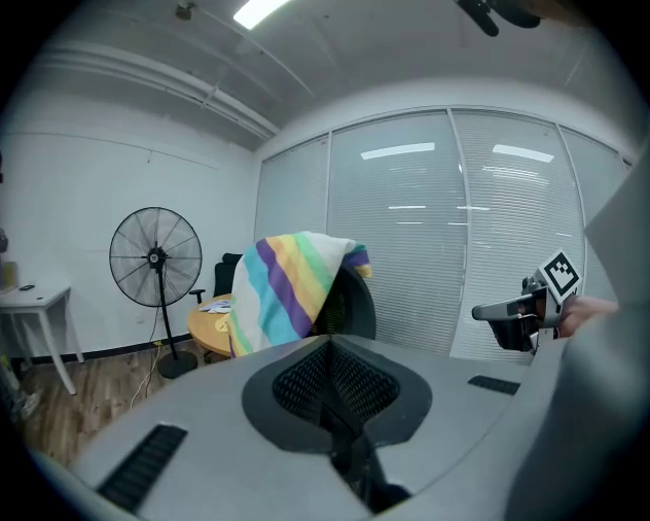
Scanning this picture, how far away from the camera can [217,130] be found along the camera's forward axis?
1.414 m

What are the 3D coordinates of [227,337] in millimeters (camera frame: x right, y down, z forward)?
(-428, 339, 581)

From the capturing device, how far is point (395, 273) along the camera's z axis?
1.034m

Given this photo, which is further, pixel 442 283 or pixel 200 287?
pixel 200 287

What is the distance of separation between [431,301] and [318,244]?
1.053 meters

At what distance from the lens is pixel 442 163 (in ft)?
2.720

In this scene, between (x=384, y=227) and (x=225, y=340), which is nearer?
(x=225, y=340)

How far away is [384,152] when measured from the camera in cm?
104.6

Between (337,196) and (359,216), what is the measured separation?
0.278 m

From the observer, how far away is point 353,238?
119.9cm

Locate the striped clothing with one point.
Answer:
(290, 287)

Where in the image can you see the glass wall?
(491, 226)

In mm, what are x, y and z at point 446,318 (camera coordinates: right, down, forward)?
(810, 390, 843)

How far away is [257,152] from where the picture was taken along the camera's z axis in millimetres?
1898

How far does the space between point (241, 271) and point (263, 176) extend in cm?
201.6

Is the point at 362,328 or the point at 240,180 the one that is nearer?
the point at 362,328

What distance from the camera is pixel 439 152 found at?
32.67 inches

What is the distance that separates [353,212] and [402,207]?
37.9 centimetres

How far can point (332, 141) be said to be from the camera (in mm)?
1282
